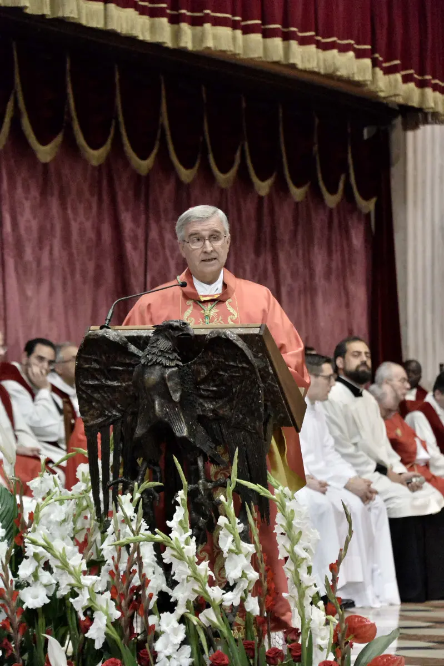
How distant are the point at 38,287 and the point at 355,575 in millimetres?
4504

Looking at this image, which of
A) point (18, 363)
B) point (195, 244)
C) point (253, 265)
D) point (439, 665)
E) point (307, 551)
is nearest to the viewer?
point (307, 551)

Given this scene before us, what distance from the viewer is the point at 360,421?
16.6m

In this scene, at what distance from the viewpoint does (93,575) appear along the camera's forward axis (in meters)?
5.39

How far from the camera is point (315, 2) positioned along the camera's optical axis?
57.9 feet

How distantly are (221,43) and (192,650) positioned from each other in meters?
11.1

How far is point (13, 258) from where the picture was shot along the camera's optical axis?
57.5 feet

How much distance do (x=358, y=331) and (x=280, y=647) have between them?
1667 cm

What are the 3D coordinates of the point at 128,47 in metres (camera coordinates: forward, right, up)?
(17.22, -0.76, 2.31)

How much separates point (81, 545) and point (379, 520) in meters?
9.48

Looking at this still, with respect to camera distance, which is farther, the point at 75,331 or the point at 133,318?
the point at 75,331

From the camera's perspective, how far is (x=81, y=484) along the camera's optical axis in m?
6.41

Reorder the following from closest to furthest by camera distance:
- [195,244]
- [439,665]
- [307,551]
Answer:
1. [307,551]
2. [195,244]
3. [439,665]

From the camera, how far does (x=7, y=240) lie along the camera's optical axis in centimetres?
1744

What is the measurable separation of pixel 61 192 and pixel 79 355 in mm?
12136

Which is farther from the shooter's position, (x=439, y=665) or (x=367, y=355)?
(x=367, y=355)

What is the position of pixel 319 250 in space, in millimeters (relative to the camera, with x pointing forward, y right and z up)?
(22766, 1045, 888)

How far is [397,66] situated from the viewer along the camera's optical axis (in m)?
19.0

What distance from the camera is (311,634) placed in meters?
5.38

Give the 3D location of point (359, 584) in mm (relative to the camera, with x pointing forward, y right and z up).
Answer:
(14812, 958, -1749)

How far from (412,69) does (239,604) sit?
14.1 meters

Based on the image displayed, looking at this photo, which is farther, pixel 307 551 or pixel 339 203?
pixel 339 203

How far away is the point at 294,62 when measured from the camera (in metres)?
16.9
